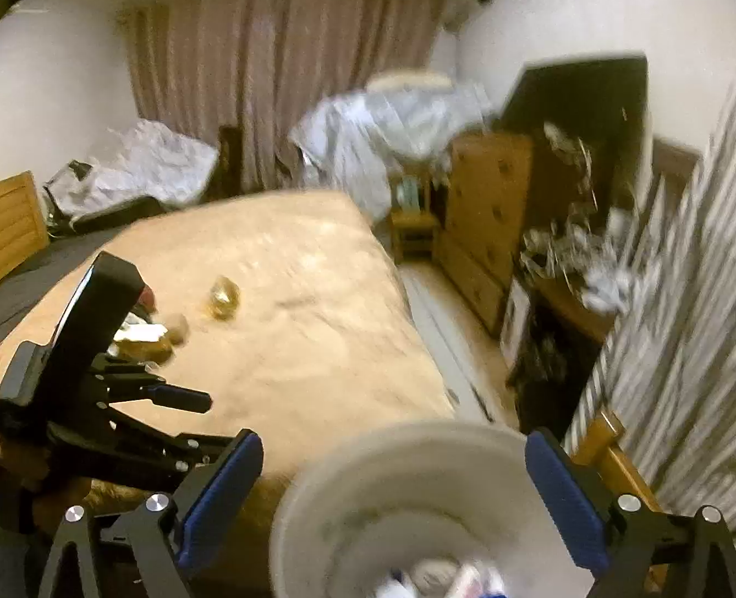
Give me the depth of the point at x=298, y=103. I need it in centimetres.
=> 239.6
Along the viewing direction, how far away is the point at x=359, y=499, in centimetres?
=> 30.9
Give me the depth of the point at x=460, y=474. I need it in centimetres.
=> 32.0
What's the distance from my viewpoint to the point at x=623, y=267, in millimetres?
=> 822
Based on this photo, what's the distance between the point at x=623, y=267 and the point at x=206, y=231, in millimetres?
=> 1384
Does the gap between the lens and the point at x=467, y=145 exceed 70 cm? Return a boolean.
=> true
